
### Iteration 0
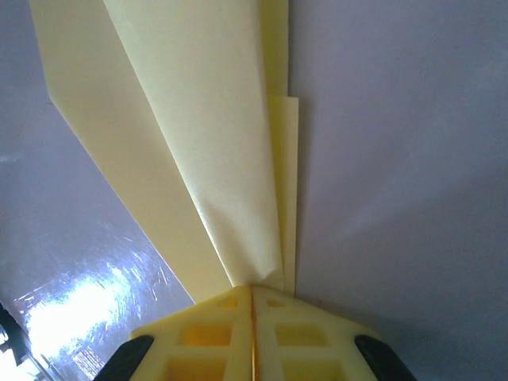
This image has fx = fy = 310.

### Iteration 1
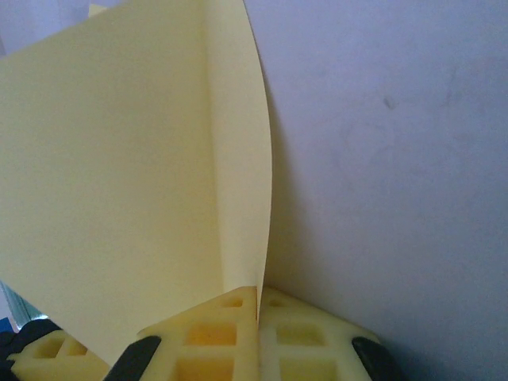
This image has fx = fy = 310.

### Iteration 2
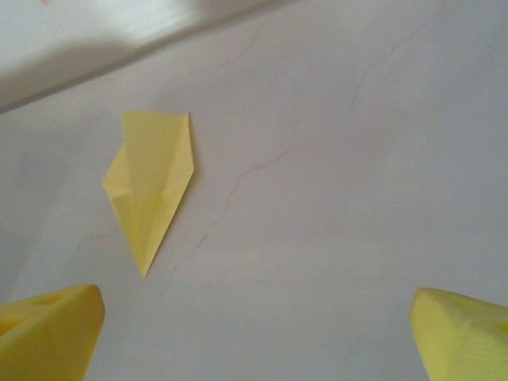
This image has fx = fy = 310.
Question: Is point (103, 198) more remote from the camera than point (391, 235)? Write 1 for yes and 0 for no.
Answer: 1

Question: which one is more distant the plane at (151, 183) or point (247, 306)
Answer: the plane at (151, 183)

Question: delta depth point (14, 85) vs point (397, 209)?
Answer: 35.5 cm

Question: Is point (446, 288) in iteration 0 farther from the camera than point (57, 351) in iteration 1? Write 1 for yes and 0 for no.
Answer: 0

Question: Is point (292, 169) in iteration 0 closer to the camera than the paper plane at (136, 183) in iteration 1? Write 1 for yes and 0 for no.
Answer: 1

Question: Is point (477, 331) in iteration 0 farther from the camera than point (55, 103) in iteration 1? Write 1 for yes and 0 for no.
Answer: 0

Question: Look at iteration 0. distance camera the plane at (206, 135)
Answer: 7.6 cm

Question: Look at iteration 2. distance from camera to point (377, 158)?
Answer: 29.2 cm

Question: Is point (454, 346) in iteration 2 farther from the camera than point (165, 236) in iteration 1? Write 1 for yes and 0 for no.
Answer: 0

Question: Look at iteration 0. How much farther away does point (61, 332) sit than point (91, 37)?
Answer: 13.2 cm

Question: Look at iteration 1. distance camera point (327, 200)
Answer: 6.5 cm

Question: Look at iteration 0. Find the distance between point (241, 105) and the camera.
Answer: 6.7 cm

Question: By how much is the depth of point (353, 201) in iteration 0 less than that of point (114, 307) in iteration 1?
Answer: 5.1 cm

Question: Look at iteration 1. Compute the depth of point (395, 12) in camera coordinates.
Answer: 4.5 cm

